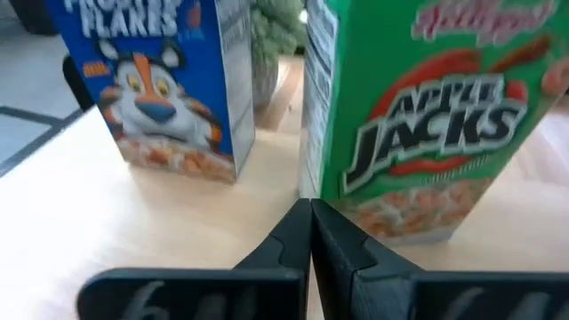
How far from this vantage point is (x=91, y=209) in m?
0.154

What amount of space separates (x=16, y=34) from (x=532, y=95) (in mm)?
3411

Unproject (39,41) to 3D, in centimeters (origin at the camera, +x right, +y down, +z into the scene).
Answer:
(-199.8, -97.9, 230.5)

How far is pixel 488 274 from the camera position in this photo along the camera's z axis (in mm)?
36

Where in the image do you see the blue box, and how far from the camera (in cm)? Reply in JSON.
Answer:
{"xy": [160, 80], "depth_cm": 12.7}

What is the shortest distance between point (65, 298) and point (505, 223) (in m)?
0.217

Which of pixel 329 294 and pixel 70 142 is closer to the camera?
pixel 329 294

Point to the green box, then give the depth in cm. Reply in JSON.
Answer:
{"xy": [427, 116], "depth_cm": 9.3}

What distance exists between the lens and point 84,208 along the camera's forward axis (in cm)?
15.4

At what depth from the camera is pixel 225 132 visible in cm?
14.1

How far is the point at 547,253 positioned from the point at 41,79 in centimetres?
256.2

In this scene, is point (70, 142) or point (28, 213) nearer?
point (28, 213)

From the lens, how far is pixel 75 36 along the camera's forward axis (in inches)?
4.74

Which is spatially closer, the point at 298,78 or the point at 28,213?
the point at 28,213

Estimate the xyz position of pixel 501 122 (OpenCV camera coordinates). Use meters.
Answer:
(0.074, -0.014, 0.098)

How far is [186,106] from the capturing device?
134 mm

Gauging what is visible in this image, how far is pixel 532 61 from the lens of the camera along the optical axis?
84 mm

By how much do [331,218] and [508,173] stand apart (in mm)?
233

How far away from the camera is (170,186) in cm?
16.6
